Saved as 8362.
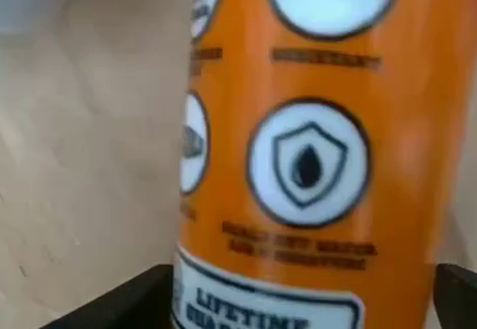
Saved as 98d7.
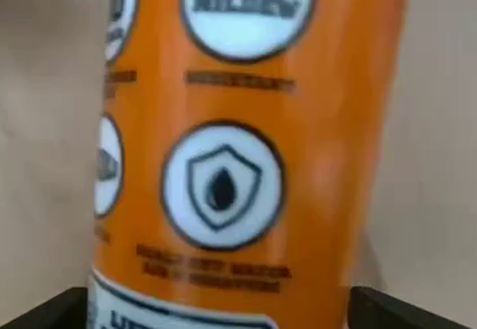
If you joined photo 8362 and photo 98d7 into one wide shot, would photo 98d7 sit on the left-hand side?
no
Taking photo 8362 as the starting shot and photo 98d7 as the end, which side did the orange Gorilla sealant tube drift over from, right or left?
right
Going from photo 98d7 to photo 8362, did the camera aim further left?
yes
